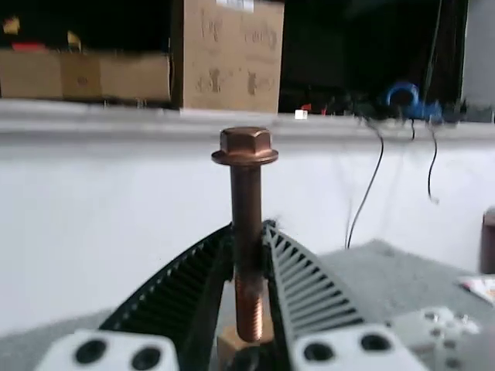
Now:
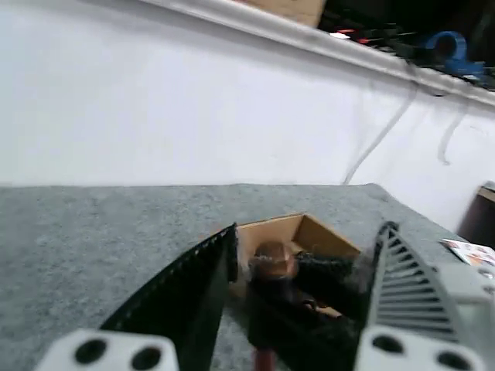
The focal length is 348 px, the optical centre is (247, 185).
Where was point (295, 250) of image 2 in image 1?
hidden
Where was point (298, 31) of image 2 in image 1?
[261, 121]
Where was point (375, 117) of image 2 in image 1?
[356, 175]
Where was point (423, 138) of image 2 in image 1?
[409, 182]
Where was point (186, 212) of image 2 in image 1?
hidden
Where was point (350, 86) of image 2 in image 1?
[324, 154]
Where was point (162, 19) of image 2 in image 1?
[141, 142]
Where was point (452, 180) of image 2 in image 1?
[453, 214]
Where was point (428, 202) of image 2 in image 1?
[438, 242]
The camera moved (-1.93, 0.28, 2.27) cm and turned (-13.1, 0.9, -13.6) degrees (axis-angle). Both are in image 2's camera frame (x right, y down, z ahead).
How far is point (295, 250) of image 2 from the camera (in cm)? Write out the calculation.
Match in image 1: hidden, so can't triangulate
Depth by eye ~ 43.9 cm
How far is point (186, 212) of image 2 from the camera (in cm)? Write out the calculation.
Match in image 1: hidden, so can't triangulate
Depth by eye ~ 45.9 cm
